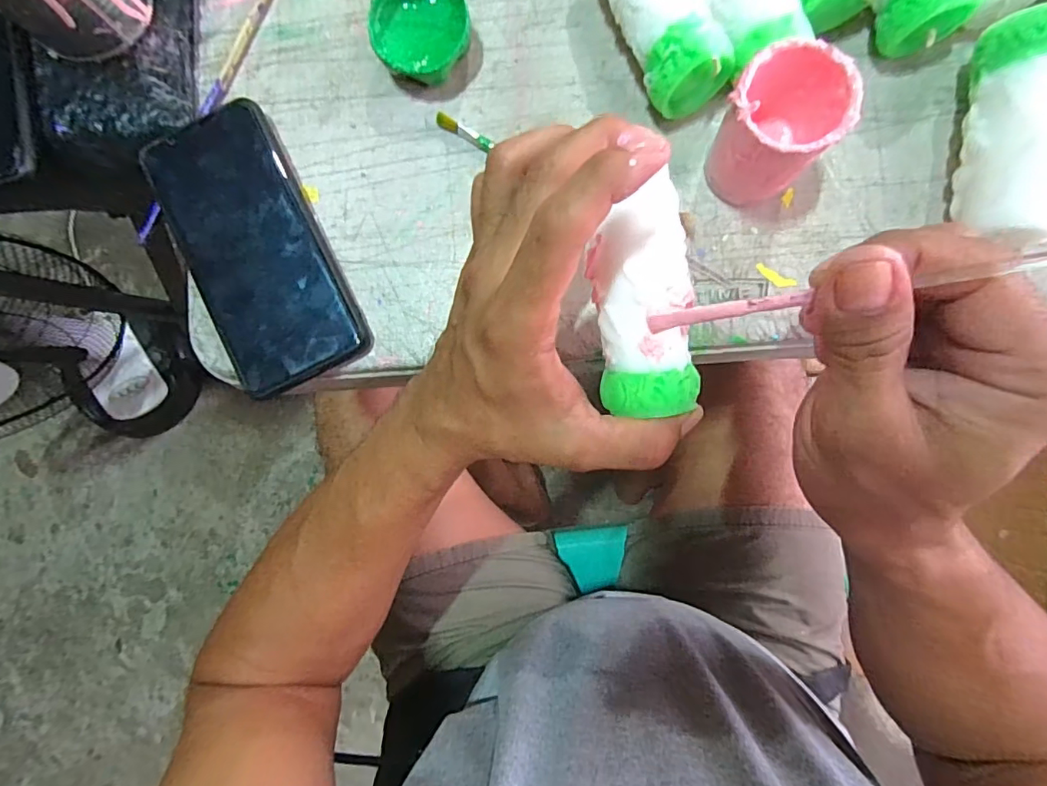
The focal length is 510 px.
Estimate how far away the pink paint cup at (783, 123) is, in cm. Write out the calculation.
Opposite edges: (711, 192), (848, 55)
Actual size across the view ≈ 9.4 cm
Size in pixels = √((848 − 711)² + (192 − 55)²) = 194 px
Depth = focal length × actual size ÷ size in pixels = 510 × 9.4 ÷ 194 = 24.7 cm
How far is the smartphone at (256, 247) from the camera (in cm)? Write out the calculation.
Opposite edges: (196, 122), (315, 378)
Actual size across the view ≈ 16.0 cm
Size in pixels = √((315 − 196)² + (378 − 122)²) = 282 px
Depth = focal length × actual size ÷ size in pixels = 510 × 16.0 ÷ 282 = 28.9 cm
